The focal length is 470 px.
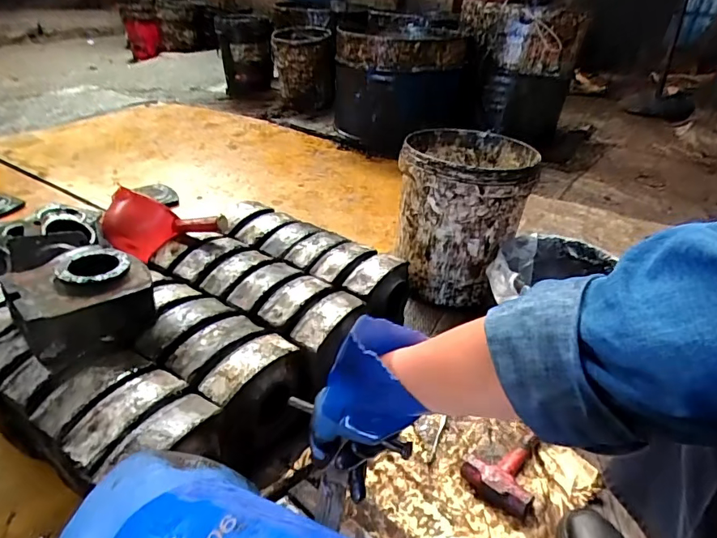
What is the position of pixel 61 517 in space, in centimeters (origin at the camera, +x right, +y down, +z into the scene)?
(-41.4, 34.7, 65.1)

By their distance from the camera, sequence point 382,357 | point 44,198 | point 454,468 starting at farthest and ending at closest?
point 44,198 > point 454,468 > point 382,357

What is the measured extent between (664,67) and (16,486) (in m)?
2.741

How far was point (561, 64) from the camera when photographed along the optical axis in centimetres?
154.5

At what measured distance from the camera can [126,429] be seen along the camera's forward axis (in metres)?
0.577

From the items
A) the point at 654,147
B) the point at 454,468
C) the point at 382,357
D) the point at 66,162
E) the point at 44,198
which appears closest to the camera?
the point at 382,357

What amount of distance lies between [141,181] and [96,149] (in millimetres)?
346

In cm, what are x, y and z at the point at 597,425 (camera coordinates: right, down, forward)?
(14.9, 9.8, 29.1)

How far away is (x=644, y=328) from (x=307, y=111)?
192.8 cm

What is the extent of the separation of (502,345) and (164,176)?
1430 mm

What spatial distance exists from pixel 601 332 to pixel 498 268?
0.645 m

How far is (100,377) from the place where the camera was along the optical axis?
0.636 meters

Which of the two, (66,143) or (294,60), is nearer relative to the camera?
(66,143)

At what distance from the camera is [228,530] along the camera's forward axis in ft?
0.520

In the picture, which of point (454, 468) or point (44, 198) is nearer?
point (454, 468)

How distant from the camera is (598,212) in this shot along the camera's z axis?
144.9 centimetres

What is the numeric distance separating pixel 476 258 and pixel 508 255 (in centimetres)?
6.5

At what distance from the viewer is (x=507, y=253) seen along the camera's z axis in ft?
3.228

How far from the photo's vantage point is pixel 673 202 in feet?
4.888

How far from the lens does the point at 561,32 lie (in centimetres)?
143.6

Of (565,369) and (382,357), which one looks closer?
(565,369)

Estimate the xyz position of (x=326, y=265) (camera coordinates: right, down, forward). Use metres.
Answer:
(-0.064, -0.007, 0.923)

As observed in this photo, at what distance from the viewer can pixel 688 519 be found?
485mm
